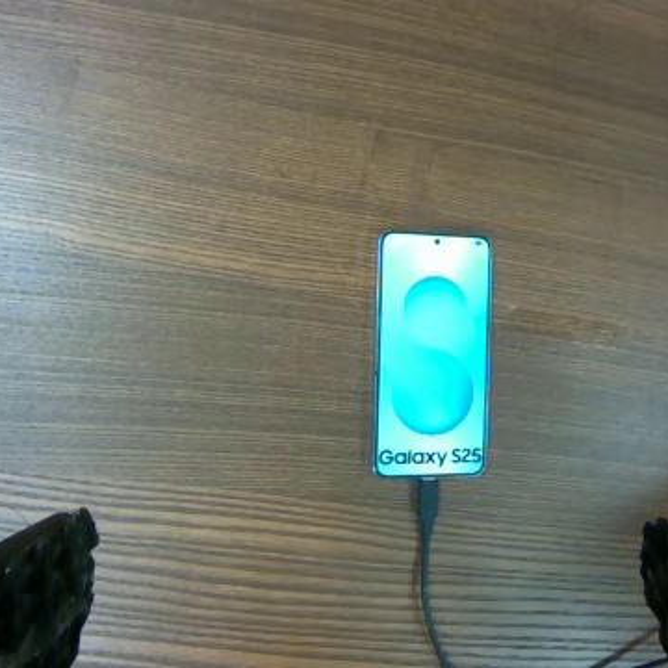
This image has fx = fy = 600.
1. The gripper must shift which way to line up with the phone @ [435, 266], left or right?
(1) left (2) right
2
2. Question for the scene: gripper goes 200 millimetres ahead in its facing direction — is the phone @ [435, 266] still beyond it?
(1) No (2) Yes
2
